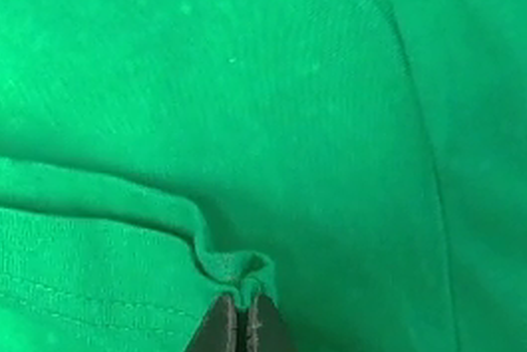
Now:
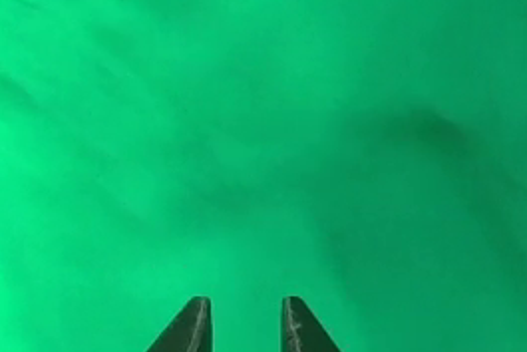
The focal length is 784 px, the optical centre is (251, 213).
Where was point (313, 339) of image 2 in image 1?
on the gripper
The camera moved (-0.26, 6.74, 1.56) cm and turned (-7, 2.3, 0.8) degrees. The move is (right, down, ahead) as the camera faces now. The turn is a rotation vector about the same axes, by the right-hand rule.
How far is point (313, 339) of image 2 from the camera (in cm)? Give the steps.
Same point in image 1: it moves with the camera, so can't triangulate
Estimated depth ≈ 11.9 cm
